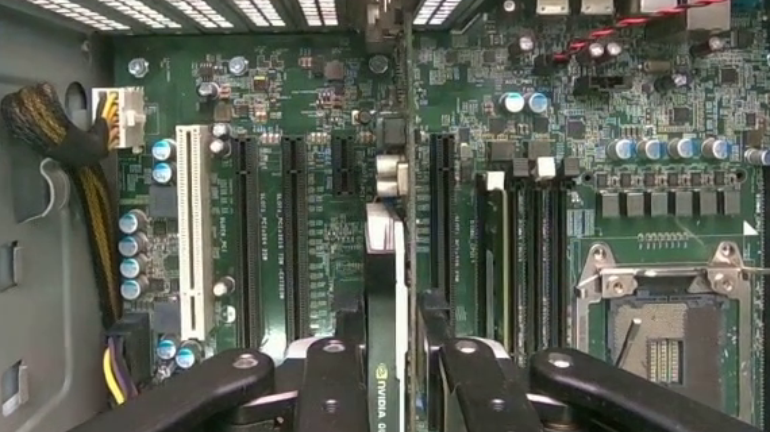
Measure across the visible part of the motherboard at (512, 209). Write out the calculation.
Actual size ≈ 27.1 cm
Opposite edges: (121, 224), (763, 201)
Size in pixels = √((763 - 121)² + (224 - 201)²) = 642 px
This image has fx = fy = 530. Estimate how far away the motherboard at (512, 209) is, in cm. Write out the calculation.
Distance = focal length × actual size / size in pixels = 530 × 27.1 / 642 = 22.4 cm
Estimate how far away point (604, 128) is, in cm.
22.5
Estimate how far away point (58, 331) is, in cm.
19.0
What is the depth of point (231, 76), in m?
0.223
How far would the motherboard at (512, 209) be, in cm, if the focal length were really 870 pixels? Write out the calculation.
Distance = focal length × actual size / size in pixels = 870 × 27.1 / 642 = 36.7 cm
